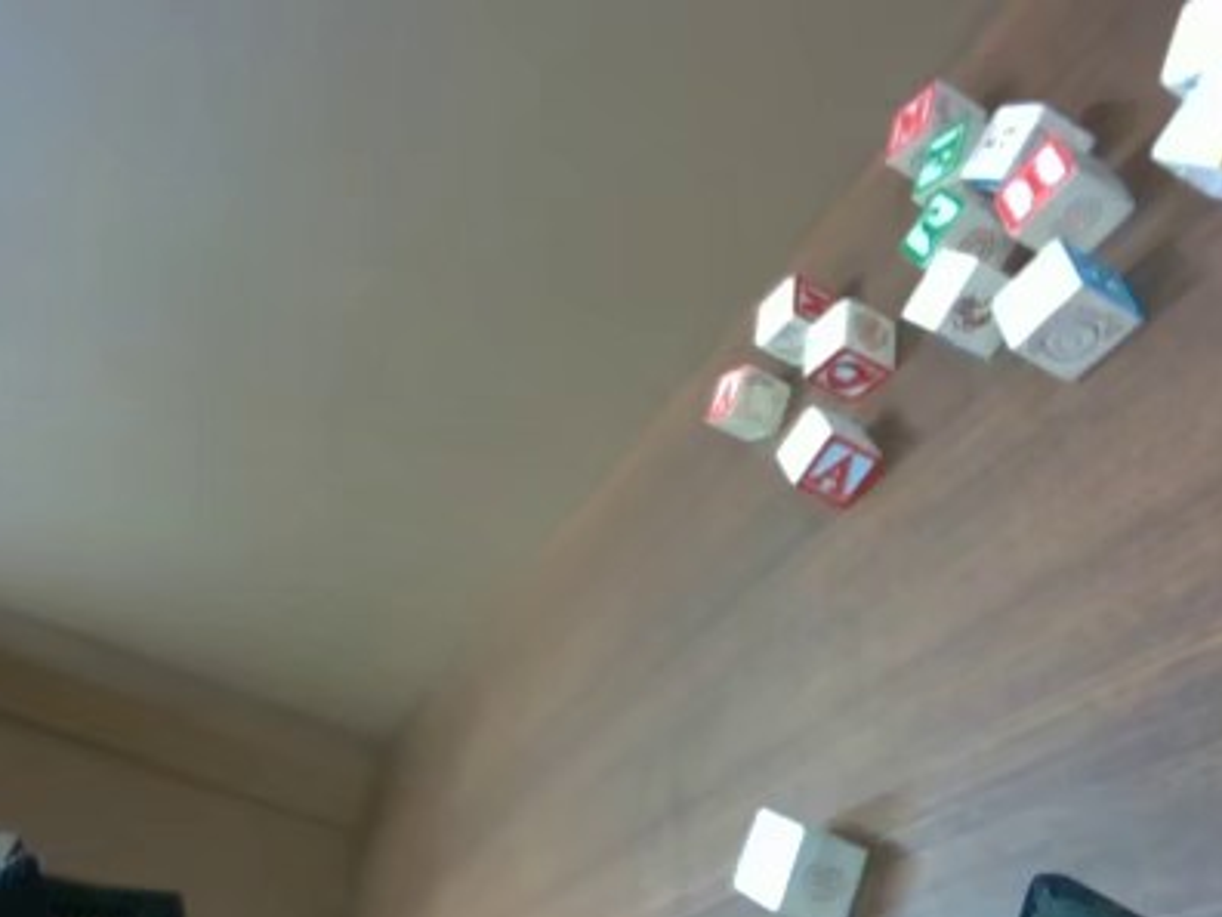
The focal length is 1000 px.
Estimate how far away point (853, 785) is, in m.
0.371
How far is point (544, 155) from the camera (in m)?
0.586
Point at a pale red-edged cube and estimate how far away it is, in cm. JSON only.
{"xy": [831, 461], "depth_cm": 43.3}
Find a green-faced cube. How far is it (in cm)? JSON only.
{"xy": [955, 226], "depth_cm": 40.0}
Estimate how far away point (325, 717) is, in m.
1.126
